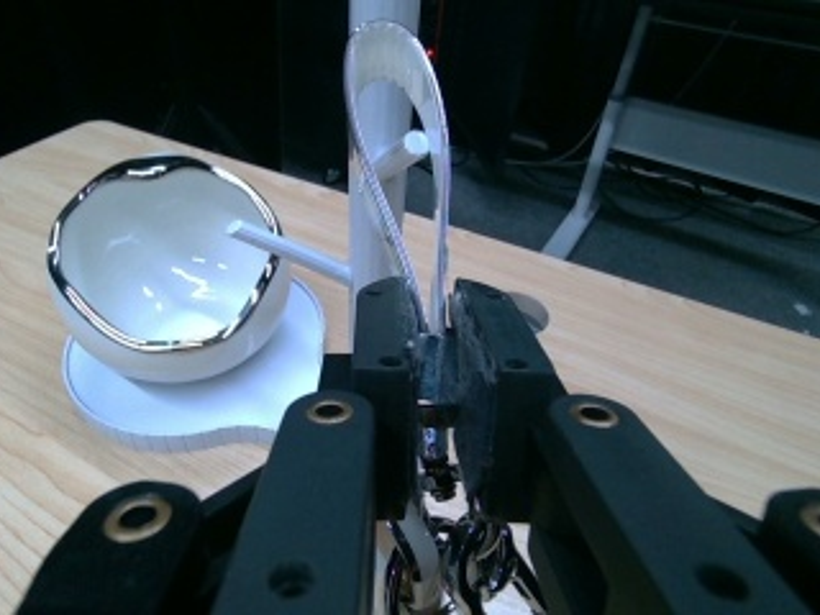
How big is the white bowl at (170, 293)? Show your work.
Real size ~ 12.5 cm
Edge pixels: (49, 269), (288, 269)
Size in the image = 288 - 49 = 239 px
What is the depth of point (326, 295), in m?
0.43
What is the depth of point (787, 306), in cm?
146.4
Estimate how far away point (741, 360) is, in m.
0.39
